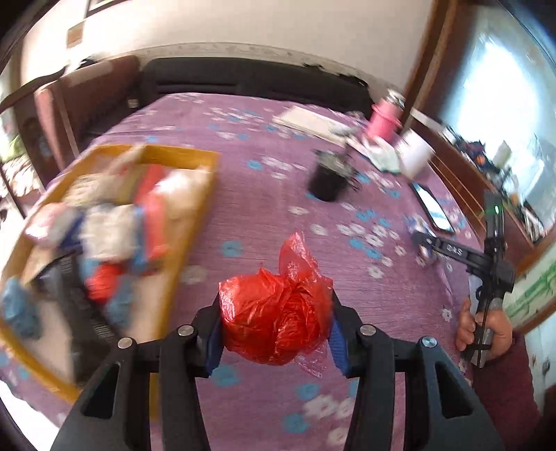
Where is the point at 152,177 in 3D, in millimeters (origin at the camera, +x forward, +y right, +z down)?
(246, -169, -76)

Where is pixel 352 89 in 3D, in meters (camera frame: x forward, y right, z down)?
(1.267, 0.567, -1.087)

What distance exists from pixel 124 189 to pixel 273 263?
213 millimetres

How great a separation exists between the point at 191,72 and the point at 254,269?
1600 millimetres

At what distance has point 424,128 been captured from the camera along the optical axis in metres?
1.029

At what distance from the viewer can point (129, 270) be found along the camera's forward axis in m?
0.160

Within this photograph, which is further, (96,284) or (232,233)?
(232,233)

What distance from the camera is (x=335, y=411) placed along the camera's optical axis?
131mm

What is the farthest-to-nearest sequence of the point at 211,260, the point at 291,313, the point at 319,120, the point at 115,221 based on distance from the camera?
1. the point at 319,120
2. the point at 211,260
3. the point at 115,221
4. the point at 291,313

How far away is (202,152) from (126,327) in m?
0.237

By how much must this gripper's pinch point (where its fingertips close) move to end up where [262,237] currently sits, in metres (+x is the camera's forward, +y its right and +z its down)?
(0.113, -0.016, -0.030)

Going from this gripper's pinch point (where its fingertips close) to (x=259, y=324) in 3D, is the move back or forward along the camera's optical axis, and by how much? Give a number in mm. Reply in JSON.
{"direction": "back", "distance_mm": 47}

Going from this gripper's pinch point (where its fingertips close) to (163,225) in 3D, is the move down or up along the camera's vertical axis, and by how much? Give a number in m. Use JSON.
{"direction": "up", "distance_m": 0.042}

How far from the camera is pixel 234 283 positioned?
95 millimetres

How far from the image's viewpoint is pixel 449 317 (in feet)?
0.698

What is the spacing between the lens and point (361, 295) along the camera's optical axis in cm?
21.7

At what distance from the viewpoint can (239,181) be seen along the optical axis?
0.998ft

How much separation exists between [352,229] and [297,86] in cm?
141.6

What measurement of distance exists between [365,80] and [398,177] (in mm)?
1545

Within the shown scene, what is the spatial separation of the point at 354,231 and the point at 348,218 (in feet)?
0.084

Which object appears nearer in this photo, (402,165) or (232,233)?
(232,233)

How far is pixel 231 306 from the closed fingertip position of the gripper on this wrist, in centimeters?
4.8

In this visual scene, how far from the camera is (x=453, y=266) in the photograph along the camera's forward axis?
288mm

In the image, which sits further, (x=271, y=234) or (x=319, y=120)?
(x=319, y=120)

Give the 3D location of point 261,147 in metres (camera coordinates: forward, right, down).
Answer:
(0.382, -0.030, -0.164)

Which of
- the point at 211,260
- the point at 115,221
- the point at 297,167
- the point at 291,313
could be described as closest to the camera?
the point at 291,313

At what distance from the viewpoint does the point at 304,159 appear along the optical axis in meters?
0.387
